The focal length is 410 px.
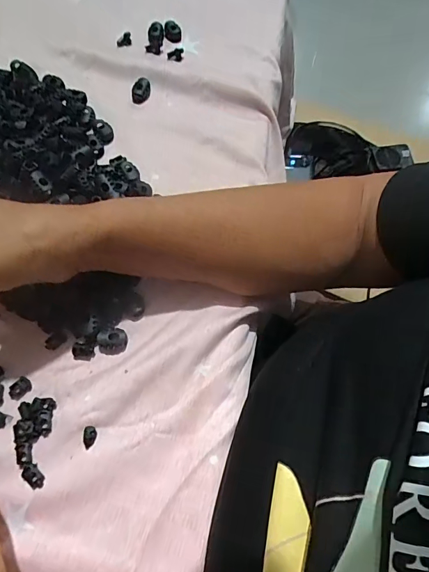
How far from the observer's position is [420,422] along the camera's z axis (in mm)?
168

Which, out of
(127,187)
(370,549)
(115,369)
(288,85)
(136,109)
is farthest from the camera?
(288,85)

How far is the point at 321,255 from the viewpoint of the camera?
30.3 cm

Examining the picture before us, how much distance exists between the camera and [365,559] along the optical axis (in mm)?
172

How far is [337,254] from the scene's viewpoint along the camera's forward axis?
0.303m

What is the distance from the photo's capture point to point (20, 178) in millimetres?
346

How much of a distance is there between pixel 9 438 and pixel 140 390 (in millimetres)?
98

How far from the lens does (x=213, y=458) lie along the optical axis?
0.284m

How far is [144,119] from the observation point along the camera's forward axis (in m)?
0.406

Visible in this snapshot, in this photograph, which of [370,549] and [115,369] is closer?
[370,549]

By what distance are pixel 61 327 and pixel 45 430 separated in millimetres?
76

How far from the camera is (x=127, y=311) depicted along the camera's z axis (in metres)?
0.331

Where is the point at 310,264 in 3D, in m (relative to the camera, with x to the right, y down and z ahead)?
(0.072, -0.016, 0.307)

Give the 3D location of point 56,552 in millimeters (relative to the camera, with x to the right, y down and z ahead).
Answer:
(-102, 173, 265)

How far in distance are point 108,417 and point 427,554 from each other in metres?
0.213

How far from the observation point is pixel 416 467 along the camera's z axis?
0.530ft

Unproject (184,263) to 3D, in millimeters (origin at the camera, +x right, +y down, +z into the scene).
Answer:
(-22, -17, 299)

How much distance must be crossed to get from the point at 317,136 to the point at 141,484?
590mm

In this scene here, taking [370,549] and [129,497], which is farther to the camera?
[129,497]

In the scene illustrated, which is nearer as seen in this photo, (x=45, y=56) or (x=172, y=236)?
(x=172, y=236)

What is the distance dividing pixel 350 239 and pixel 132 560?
0.264 m

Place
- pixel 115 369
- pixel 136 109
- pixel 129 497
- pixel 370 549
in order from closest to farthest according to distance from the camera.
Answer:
pixel 370 549 < pixel 129 497 < pixel 115 369 < pixel 136 109

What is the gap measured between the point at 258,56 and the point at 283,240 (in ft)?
0.799
